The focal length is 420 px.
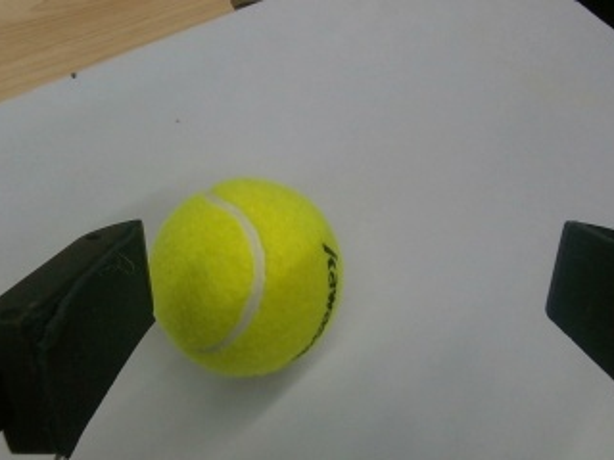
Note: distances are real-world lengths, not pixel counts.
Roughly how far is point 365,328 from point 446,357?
4.0 centimetres

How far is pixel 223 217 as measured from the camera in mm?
123

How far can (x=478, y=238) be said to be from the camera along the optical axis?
0.225m

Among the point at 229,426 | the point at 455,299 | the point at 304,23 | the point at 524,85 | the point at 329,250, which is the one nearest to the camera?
the point at 329,250

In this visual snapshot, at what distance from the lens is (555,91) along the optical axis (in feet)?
0.984

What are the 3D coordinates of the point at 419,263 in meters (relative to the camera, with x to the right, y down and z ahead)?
(0.056, 0.017, 0.209)

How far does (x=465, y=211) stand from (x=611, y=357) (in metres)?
0.158

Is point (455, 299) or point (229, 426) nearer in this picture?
point (229, 426)

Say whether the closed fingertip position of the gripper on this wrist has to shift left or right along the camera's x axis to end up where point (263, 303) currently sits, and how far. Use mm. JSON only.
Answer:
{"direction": "left", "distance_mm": 22}

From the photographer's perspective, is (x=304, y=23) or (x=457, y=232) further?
(x=304, y=23)

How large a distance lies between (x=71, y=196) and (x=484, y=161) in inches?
8.82

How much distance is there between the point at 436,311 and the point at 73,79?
0.214 metres

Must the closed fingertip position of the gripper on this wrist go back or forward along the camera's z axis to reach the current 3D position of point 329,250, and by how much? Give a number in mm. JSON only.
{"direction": "forward", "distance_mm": 22}

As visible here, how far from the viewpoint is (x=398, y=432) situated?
170 mm

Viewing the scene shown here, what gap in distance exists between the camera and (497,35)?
1.027 feet

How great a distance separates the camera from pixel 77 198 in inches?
7.21

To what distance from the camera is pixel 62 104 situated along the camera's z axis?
0.201m

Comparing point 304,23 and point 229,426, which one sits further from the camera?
point 304,23

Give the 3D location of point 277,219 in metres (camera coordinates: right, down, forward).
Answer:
(-0.009, -0.003, 0.124)

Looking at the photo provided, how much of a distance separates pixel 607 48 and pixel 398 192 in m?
0.261

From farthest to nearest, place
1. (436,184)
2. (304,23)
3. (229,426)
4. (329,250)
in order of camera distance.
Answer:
(304,23), (436,184), (229,426), (329,250)

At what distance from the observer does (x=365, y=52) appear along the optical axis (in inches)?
10.63

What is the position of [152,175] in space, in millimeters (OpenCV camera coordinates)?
(-73, -26, 196)

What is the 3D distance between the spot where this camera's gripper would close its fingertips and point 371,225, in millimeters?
104

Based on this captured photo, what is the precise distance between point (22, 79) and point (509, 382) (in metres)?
0.291

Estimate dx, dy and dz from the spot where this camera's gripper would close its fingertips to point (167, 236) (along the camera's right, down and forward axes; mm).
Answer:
(-52, 0, 17)

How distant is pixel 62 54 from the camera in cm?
23.5
